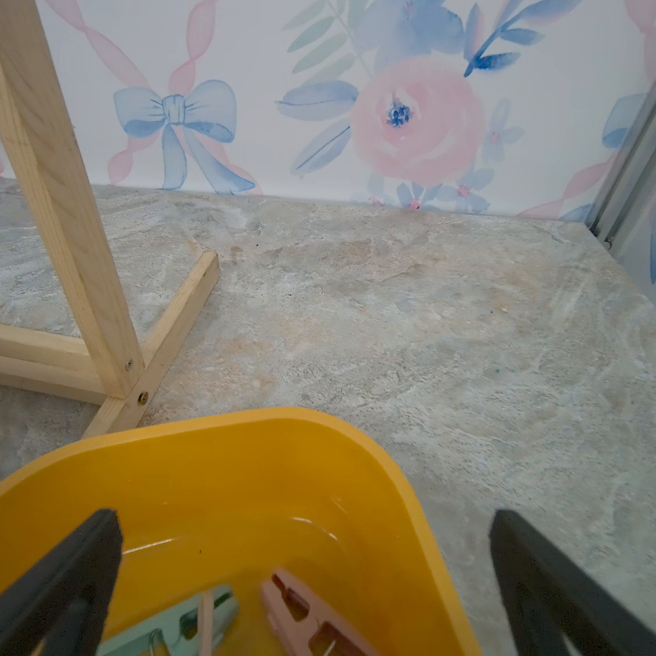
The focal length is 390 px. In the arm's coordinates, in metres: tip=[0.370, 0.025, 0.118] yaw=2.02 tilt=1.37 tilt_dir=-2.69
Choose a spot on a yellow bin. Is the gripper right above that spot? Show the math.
Yellow bin: at (248, 492)
Going straight down, the gripper lands at: (306, 640)
Offset right in the picture ≈ -0.028 m
Offset up in the picture ≈ 0.051 m
Picture right, in the arm's axes = (cos(yaw), sin(yaw)) = (cos(2.02), sin(2.02)) = (-0.434, 0.901)
Picture up, in the arm's axes = (-sin(yaw), cos(yaw)) = (-0.901, -0.434)
Move = offset right · picture right + offset up · picture up = -0.028 · (-0.434, 0.901) + 0.051 · (-0.901, -0.434) = (-0.034, -0.047) m
Target = tip + move = (0.370, 0.025) + (-0.034, -0.047) = (0.336, -0.022) m
Length of the move = √((-0.034)² + (-0.047)²) = 0.058 m
Lined up (within 0.02 m)? 0.058 ≥ 0.02, so no
